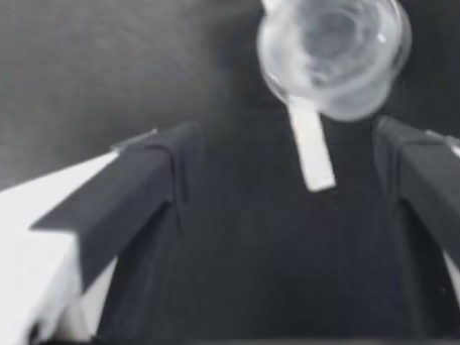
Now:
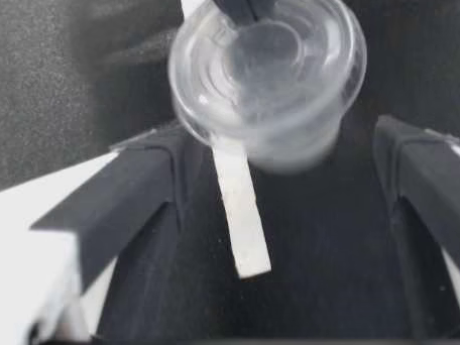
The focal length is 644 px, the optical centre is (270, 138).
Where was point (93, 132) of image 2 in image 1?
[190, 91]
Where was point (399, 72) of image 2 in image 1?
[432, 37]
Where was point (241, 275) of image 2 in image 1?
[309, 191]
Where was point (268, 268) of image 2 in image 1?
[330, 185]
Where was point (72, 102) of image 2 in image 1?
[172, 69]
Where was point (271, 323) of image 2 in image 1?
[333, 223]
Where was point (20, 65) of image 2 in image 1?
[130, 43]
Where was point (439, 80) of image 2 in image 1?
out of view
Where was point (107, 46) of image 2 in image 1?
[199, 26]
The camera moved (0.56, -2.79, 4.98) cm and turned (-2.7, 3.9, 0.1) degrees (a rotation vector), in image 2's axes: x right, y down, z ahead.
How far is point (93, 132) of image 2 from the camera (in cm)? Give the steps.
Same point in image 1: (190, 91)
Lens distortion: small
With the camera's turn undone = (190, 91) rotated by (2.7, -3.9, -0.1) degrees = (144, 60)
Parallax in y = 60 - 132 = -72 px
Pixels from centre = 60 - 138 = -78 px
Depth = (focal length * move down - pixels from centre * move ahead) / parallax = (644 * (-2.79) - (-78) * 4.98) / (-72) = (-1796.76 - (-388.44)) / (-72) = -1408.32 / (-72) = 19.6 cm
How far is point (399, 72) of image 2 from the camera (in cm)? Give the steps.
Same point in image 1: (432, 37)
Lens distortion: small
With the camera's turn undone = (432, 37) rotated by (2.7, -3.9, -0.1) degrees = (387, 7)
Parallax in y = 7 - 72 = -65 px
Pixels from centre = 7 - 138 = -131 px
Depth = (focal length * move down - pixels from centre * move ahead) / parallax = (644 * (-2.79) - (-131) * 4.98) / (-65) = (-1796.76 - (-652.38)) / (-65) = -1144.38 / (-65) = 17.6 cm
